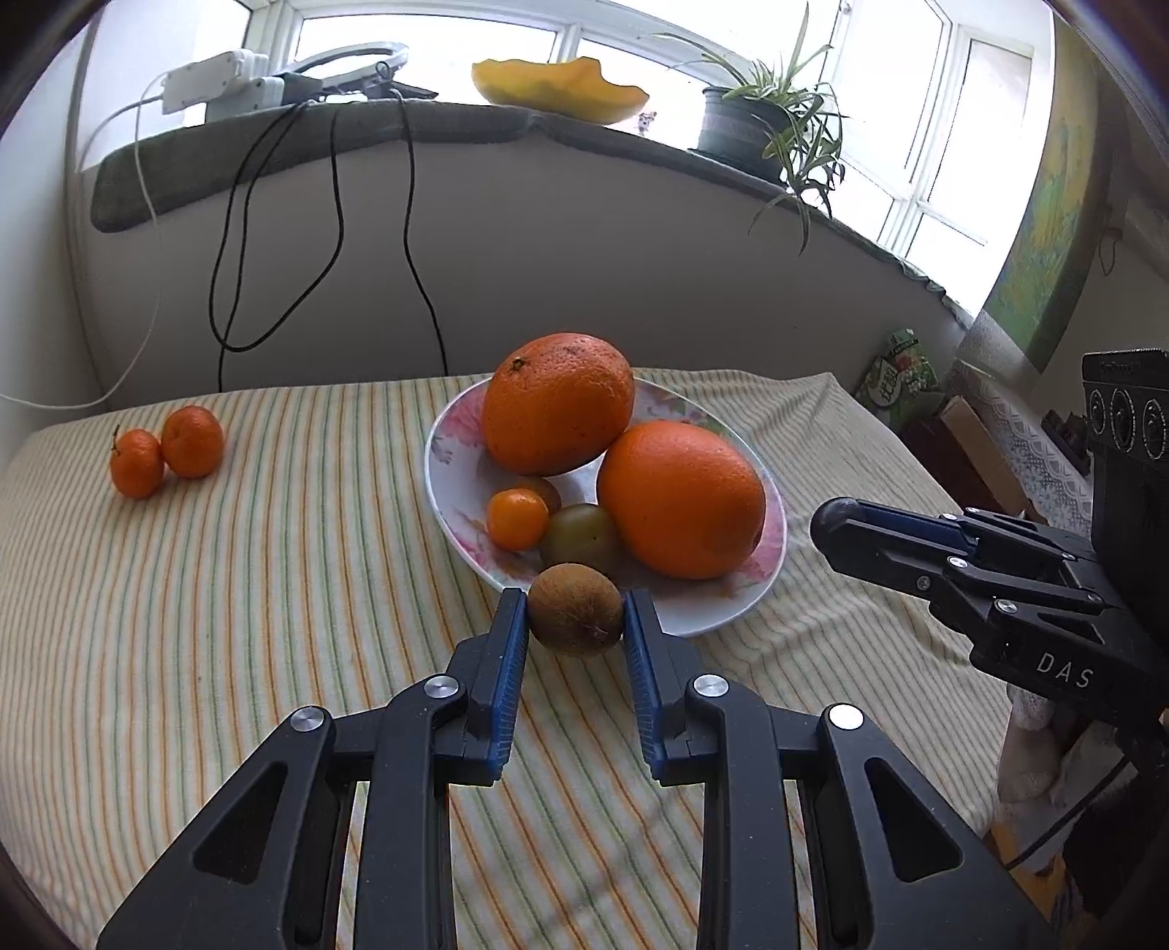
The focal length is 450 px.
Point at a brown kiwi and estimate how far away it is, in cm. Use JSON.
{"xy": [574, 605], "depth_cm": 10.8}
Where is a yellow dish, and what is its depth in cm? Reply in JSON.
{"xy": [603, 107], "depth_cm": 31.1}
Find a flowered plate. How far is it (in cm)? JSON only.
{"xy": [465, 476], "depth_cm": 19.5}
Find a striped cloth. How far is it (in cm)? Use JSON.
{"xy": [314, 479], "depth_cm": 20.1}
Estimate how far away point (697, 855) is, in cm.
11.3
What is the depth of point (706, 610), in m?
0.166
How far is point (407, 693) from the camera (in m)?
0.074
